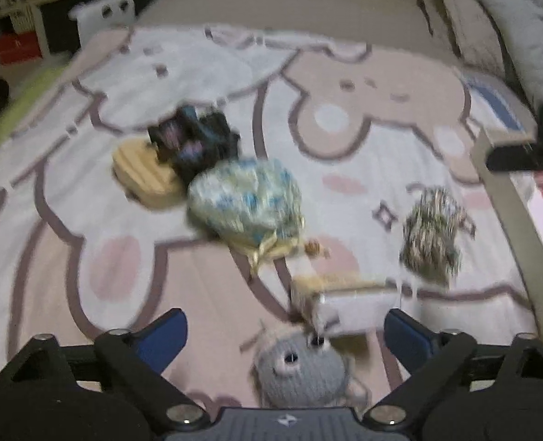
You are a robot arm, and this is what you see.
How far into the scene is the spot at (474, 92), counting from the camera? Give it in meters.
0.501 m.
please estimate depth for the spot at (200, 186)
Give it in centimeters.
28.3 cm.
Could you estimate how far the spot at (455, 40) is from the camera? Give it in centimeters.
70.7 cm.
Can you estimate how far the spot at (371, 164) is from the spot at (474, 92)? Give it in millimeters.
327 mm.
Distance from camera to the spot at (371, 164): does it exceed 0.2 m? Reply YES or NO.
YES.
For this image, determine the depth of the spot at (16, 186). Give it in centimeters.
28.6 cm.
